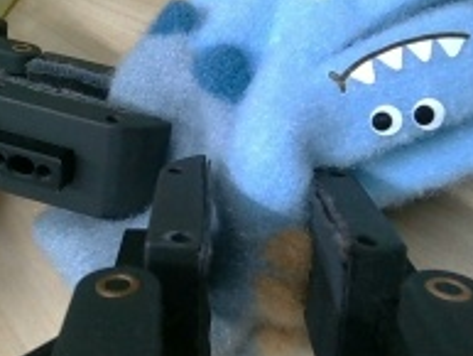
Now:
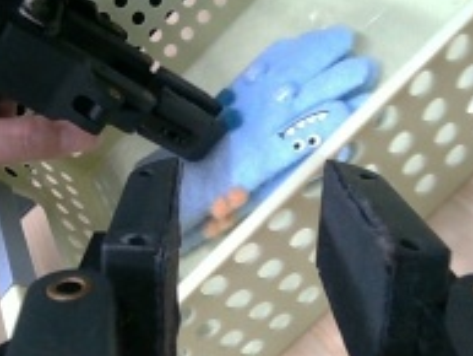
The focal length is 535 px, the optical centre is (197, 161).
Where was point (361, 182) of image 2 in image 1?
on the gripper
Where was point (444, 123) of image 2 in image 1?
out of view
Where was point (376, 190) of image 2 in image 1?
on the gripper
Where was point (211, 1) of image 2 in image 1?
out of view
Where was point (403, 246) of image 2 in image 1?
on the gripper
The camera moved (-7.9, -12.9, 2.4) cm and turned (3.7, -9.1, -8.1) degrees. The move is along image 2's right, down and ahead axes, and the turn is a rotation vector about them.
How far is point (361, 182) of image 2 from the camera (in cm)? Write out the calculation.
Match in image 1: it moves with the camera, so can't triangulate
Estimated depth ~ 9.5 cm
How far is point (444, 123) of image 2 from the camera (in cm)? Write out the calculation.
Match in image 1: out of view, so can't triangulate
Estimated depth ~ 18.0 cm
